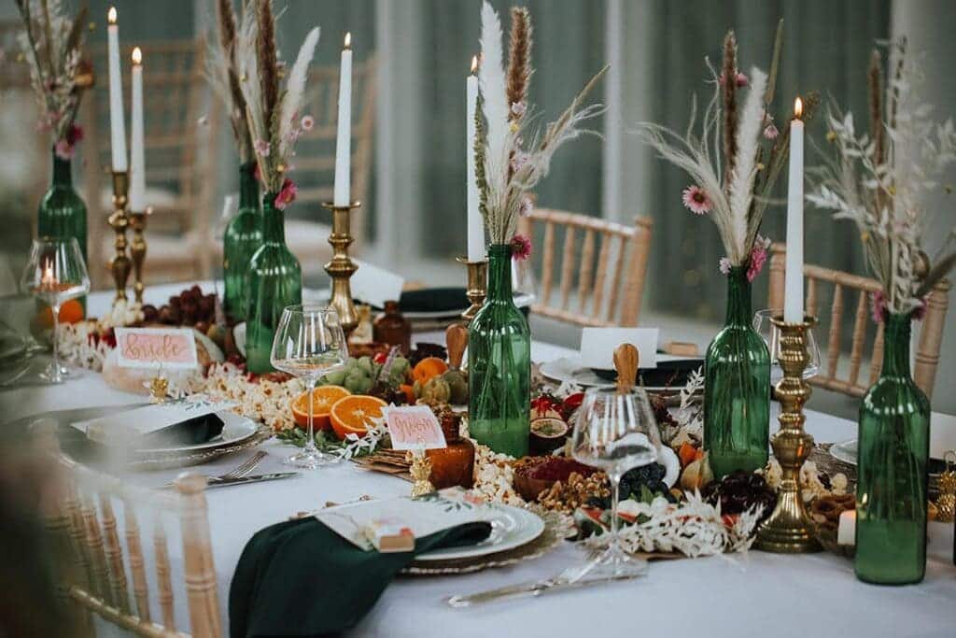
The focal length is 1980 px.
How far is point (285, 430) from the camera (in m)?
2.763
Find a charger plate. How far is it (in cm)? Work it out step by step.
Location: (501, 558)
Edge pixels: (403, 573), (573, 529)
Span in pixels = sqrt((573 - 403)^2 + (573 - 529)^2) = 176 px
Actual span ≈ 18.9 cm
Depth = focal length * actual span / span in pixels = 1980 * 18.9 / 176 = 212.6 cm
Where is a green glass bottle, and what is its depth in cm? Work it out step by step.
Location: (892, 469)
Edge pixels: (890, 584), (898, 314)
Span in pixels = sqrt((898 - 890)^2 + (584 - 314)^2) = 270 px
Actual span ≈ 28.0 cm
Depth = focal length * actual span / span in pixels = 1980 * 28.0 / 270 = 205.3 cm
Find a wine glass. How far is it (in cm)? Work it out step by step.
Location: (614, 452)
Edge pixels: (612, 388), (616, 574)
Span in pixels = sqrt((616 - 612)^2 + (574 - 388)^2) = 186 px
Actual span ≈ 19.7 cm
Depth = focal length * actual span / span in pixels = 1980 * 19.7 / 186 = 209.7 cm
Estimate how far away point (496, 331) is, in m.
2.564
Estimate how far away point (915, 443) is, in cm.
205.6
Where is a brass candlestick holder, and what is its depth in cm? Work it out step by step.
Location: (791, 447)
Edge pixels: (787, 553), (794, 323)
Span in pixels = sqrt((794 - 787)^2 + (553 - 323)^2) = 230 px
Actual span ≈ 25.3 cm
Depth = focal length * actual span / span in pixels = 1980 * 25.3 / 230 = 217.8 cm
